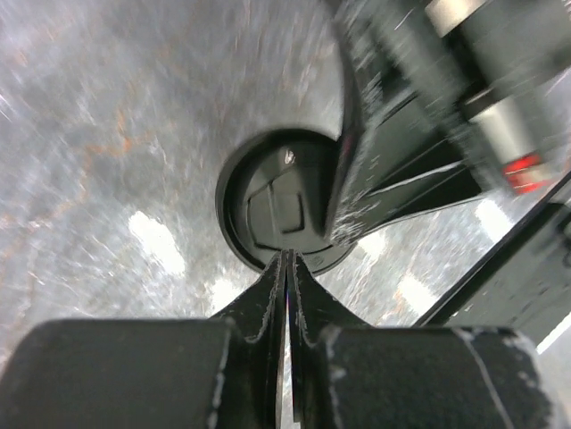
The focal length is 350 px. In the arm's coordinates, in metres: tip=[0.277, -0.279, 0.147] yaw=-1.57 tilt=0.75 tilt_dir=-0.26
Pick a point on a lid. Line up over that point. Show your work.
Lid: at (272, 210)
Where the gripper would land: (271, 240)
Offset right in the image ~ 0.001 m
Offset up in the image ~ 0.016 m
Image right, in the arm's axes = (cos(yaw), sin(yaw)) = (cos(-1.57), sin(-1.57)) = (0.001, -1.000)
Image up, in the arm's axes = (-sin(yaw), cos(yaw)) = (1.000, 0.001)
Move = offset right * image right + offset up * image up = 0.001 * (0.001, -1.000) + 0.016 * (1.000, 0.001) = (0.016, -0.001) m
Goal = tip + move = (0.277, -0.279) + (0.016, -0.001) = (0.293, -0.280) m
Distance to move = sqrt(0.016**2 + (-0.001)**2) = 0.016 m
Lined up to begin with (within 0.02 m)? 0.016 < 0.02, so yes
